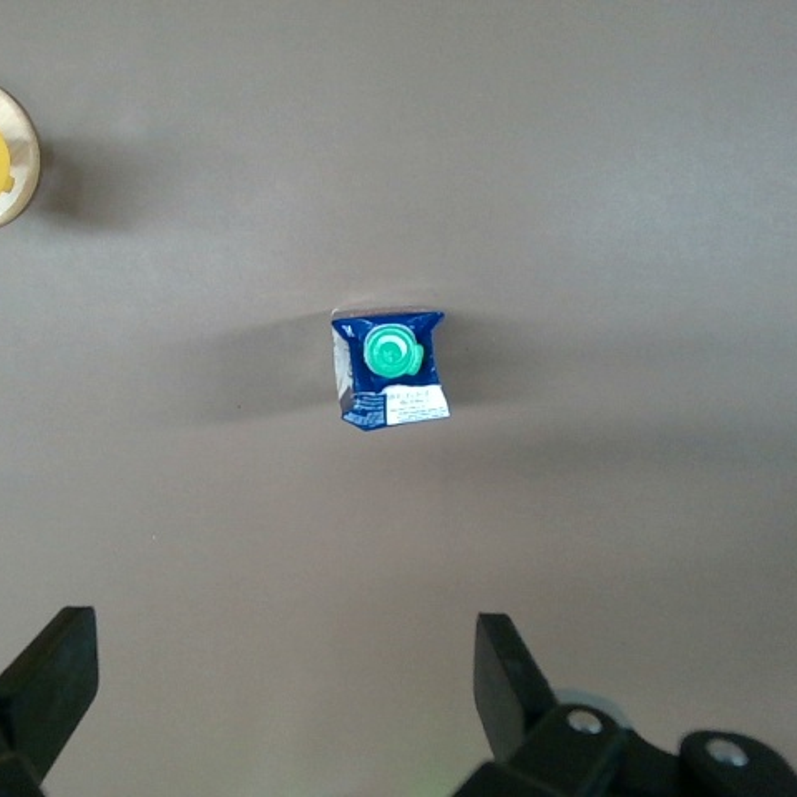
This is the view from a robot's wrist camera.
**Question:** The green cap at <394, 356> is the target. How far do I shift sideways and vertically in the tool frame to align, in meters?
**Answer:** Aligning the claw with the green cap at <394, 356> in the gripper frame takes 0.05 meters to the right and 0.07 meters up.

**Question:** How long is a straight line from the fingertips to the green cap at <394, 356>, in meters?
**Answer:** Distance from the claw tips to the green cap at <394, 356> is estimated at 0.25 meters.

